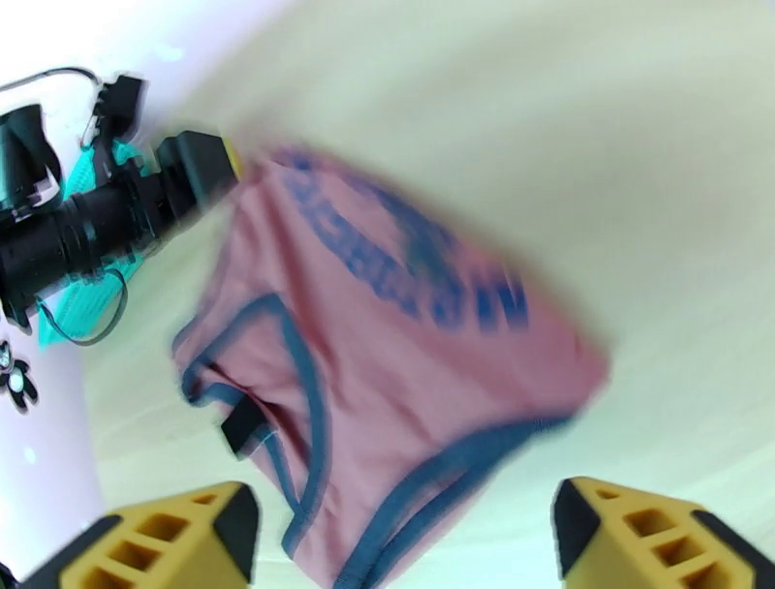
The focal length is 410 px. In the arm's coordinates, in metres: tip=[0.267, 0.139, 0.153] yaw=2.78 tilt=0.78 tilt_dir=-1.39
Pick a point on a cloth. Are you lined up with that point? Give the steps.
Cloth: at (375, 358)
Spot straight below the gripper: (519, 430)
Gap right in the picture ≈ -0.087 m
Gap up in the picture ≈ 0.043 m
Picture right, in the arm's axes = (cos(yaw), sin(yaw)) = (cos(2.78), sin(2.78)) = (-0.935, 0.354)
Picture up, in the arm's axes = (-sin(yaw), cos(yaw)) = (-0.354, -0.935)
Move = gap right · picture right + gap up · picture up = -0.087 · (-0.935, 0.354) + 0.043 · (-0.354, -0.935) = (0.066, -0.071) m
Goal = tip + move = (0.267, 0.139) + (0.066, -0.071) = (0.333, 0.068) m
Length of the move = √(0.066² + (-0.071)²) = 0.097 m
Lined up (within 0.02 m)? 0.097 ≥ 0.02, so no
